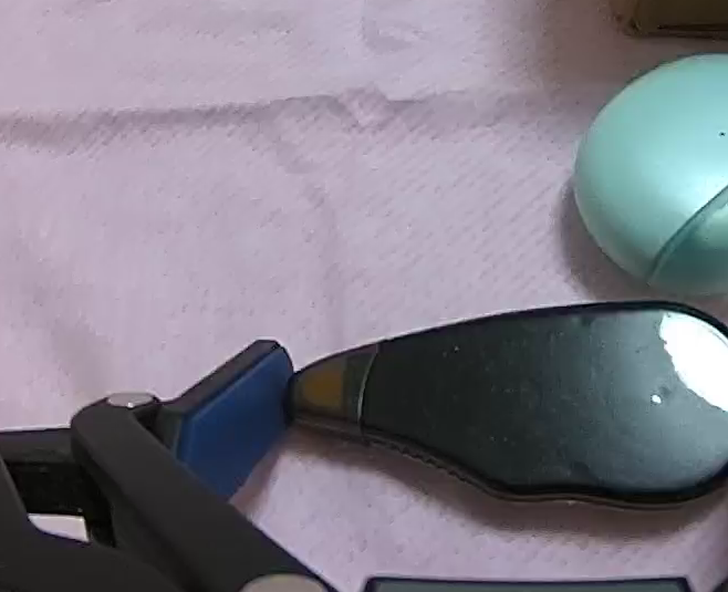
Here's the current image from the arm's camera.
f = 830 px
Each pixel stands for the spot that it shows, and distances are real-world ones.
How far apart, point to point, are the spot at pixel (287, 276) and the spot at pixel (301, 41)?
67 mm
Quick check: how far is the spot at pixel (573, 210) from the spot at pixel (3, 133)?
151 mm
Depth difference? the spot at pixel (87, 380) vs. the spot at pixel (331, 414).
26 mm
